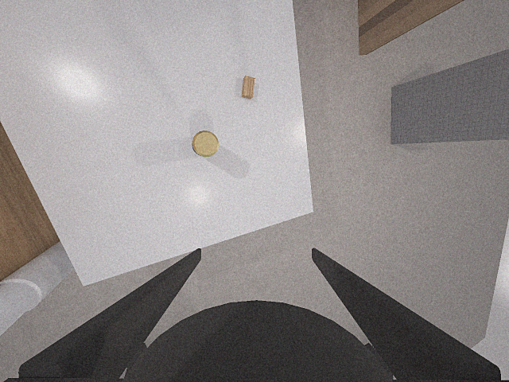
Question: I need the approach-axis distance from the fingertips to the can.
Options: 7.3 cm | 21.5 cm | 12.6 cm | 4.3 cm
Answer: 21.5 cm

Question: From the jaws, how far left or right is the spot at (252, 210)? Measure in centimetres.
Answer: 1.2 cm to the left

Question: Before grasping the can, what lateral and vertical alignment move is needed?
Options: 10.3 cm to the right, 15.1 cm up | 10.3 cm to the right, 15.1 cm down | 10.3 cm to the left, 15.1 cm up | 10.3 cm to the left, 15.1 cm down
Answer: 10.3 cm to the left, 15.1 cm up

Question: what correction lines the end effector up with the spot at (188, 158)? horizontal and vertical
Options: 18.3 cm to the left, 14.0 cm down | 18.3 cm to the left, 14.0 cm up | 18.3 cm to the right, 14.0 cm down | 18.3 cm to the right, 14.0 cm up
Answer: 18.3 cm to the left, 14.0 cm up

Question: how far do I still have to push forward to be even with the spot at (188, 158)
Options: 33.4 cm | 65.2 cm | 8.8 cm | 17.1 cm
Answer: 33.4 cm

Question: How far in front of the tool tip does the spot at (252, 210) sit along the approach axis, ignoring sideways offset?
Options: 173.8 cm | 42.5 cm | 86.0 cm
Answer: 42.5 cm

